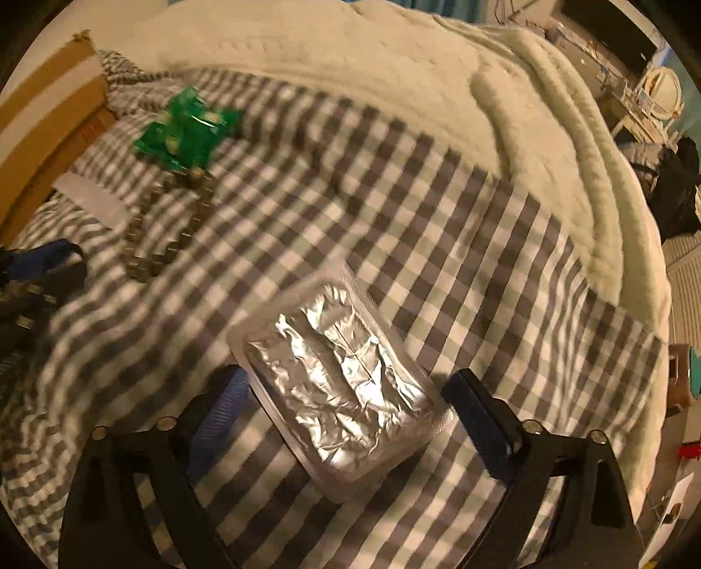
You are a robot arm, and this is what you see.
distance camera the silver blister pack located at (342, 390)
108 millimeters

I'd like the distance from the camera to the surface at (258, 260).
131 millimeters

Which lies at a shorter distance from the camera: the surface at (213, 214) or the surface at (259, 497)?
the surface at (259, 497)

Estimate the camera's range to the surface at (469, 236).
134 millimeters

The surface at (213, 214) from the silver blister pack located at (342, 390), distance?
120 millimeters

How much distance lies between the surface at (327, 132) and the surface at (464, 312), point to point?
126 millimeters

